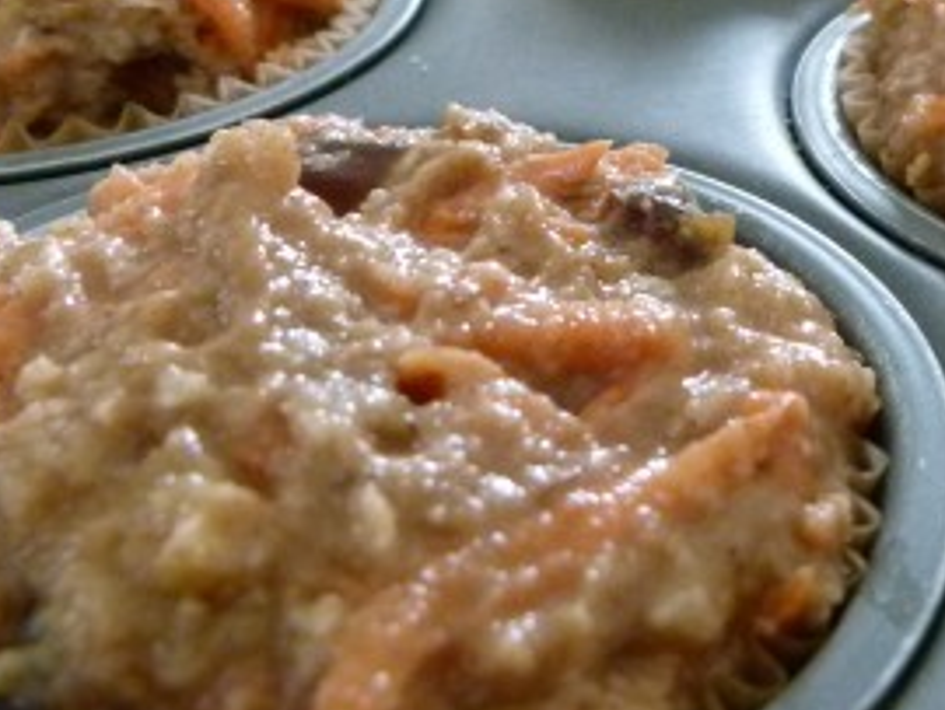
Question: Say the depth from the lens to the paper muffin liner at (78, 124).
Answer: About 0.212 m

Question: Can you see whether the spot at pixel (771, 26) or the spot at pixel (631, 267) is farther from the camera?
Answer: The spot at pixel (771, 26)

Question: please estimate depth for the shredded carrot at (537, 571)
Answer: About 0.165 m

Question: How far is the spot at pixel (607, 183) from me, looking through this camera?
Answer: About 0.194 m

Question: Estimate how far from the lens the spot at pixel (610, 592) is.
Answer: About 0.165 m

